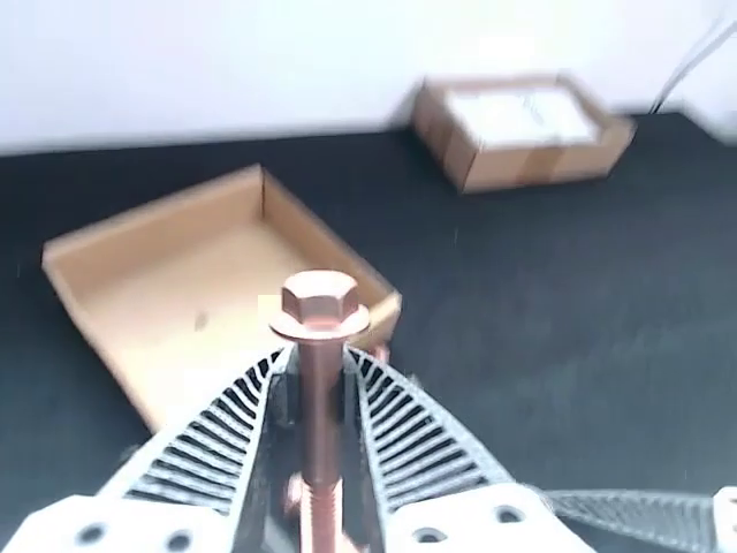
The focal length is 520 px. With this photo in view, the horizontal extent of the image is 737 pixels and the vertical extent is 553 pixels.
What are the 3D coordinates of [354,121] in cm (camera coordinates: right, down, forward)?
(-0.3, -14.5, 52.0)

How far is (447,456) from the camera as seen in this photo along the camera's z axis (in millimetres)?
88

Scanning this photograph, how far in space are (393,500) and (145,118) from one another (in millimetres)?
420

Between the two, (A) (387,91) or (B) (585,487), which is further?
(A) (387,91)

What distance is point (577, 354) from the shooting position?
1.304 feet

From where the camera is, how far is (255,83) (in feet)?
1.45

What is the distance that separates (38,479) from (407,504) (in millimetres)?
238

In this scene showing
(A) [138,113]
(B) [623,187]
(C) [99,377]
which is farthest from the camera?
(B) [623,187]

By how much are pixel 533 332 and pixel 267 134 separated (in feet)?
0.96

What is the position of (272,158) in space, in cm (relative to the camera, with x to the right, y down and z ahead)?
(-7.5, -9.6, 46.2)

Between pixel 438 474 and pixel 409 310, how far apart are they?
0.972 feet

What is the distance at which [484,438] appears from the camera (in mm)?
330

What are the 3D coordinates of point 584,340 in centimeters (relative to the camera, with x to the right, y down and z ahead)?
(17.7, 5.6, 40.8)

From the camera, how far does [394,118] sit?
0.54 meters

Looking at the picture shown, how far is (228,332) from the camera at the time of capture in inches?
12.51

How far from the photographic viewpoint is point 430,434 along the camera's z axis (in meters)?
0.09

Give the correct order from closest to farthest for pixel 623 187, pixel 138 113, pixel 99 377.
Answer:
pixel 99 377 → pixel 138 113 → pixel 623 187

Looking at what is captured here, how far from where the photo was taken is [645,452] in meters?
0.35

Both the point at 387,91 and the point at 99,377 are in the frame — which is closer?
the point at 99,377

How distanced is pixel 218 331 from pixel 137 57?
220mm

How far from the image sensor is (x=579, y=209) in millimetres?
528

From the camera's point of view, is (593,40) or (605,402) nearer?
(605,402)

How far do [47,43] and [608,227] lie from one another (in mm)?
499
